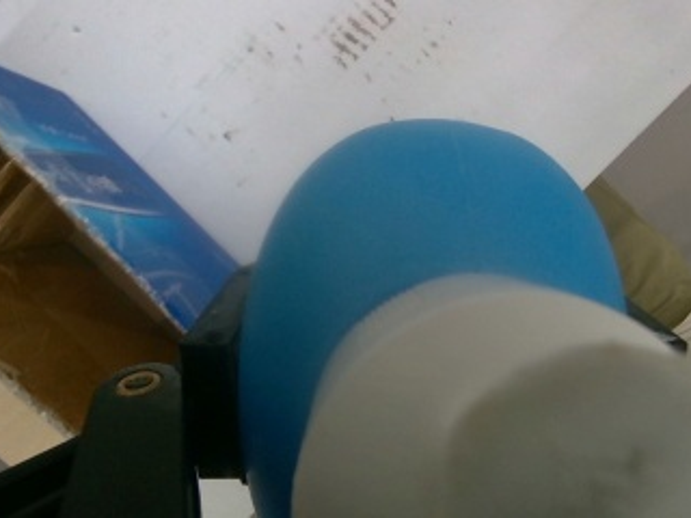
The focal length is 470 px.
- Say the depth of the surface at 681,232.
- Around 40.7 in.
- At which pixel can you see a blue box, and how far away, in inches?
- 68,236, 16.3 in
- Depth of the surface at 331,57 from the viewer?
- The surface at 331,57 sits about 15.9 in away.
